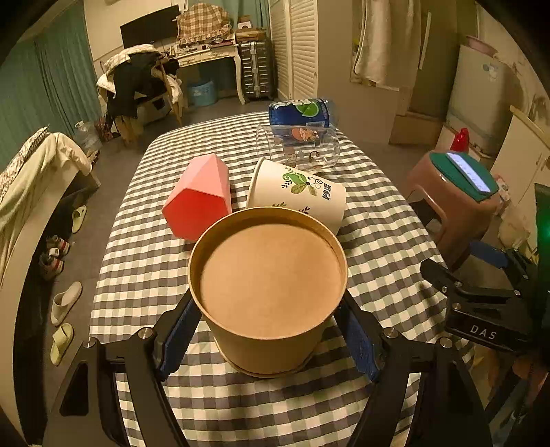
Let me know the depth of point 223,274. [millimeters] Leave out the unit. 104
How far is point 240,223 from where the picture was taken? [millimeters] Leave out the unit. 125
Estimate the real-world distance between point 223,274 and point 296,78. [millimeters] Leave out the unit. 1875
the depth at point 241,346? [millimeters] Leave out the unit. 84
